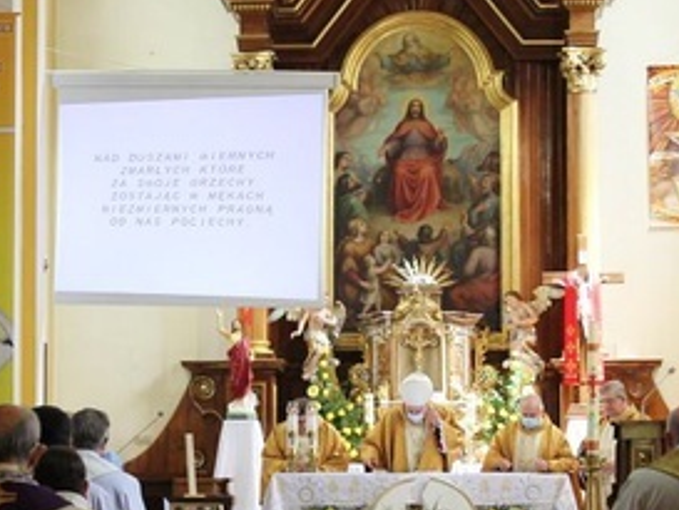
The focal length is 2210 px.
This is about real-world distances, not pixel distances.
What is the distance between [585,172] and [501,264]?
1065mm

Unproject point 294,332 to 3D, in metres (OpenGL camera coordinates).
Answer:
(-0.37, -0.64, -18.25)

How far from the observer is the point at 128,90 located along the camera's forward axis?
1488cm

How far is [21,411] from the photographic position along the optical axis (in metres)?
6.22

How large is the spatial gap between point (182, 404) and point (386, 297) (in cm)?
200

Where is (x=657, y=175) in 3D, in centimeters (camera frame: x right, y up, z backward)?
(272, 68, -1909)

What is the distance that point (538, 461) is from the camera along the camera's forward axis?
1538 centimetres

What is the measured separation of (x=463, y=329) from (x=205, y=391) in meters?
2.20

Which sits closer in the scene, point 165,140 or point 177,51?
point 165,140

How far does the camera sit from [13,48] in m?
16.2

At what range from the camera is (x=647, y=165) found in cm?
1910

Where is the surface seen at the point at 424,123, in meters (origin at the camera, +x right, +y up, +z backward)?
(0.72, 1.13, -18.99)

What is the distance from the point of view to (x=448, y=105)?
1902 cm

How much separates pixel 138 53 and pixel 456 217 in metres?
3.14

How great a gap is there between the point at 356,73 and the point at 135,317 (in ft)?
9.30

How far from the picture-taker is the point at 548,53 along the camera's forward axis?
18.8 metres

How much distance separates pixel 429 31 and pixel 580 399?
11.5 ft

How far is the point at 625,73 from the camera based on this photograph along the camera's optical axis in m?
19.2

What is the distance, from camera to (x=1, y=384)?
16.0m

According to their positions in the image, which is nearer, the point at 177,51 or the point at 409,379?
the point at 409,379

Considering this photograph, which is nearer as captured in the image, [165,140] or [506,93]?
[165,140]
